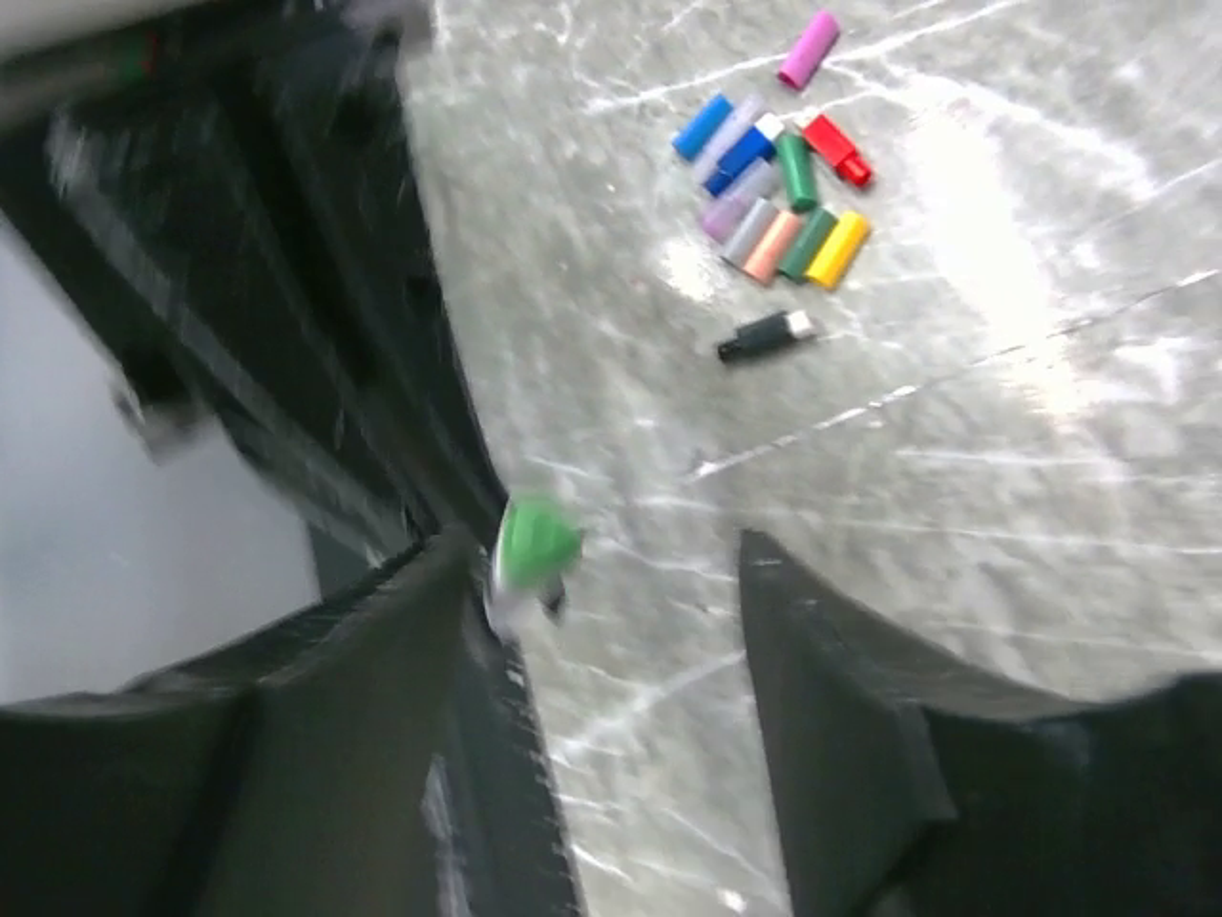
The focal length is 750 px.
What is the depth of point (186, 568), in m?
0.480
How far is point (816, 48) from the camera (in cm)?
32.1
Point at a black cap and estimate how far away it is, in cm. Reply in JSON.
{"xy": [764, 339], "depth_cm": 31.5}
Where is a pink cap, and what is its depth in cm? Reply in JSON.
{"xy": [812, 46], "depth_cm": 32.0}
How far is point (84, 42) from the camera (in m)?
0.111
